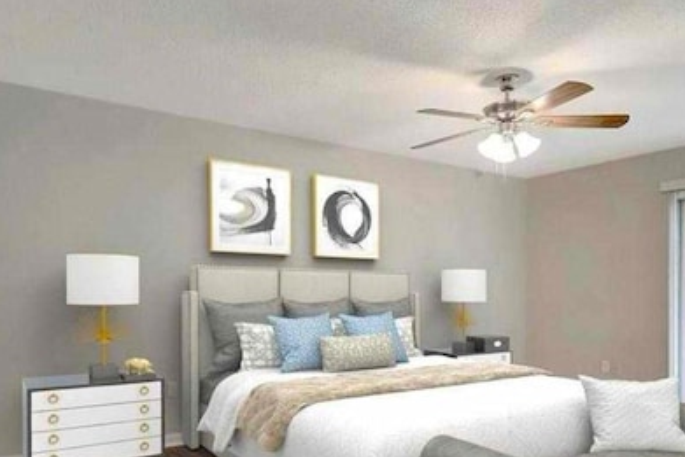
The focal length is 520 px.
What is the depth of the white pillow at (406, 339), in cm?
427.7
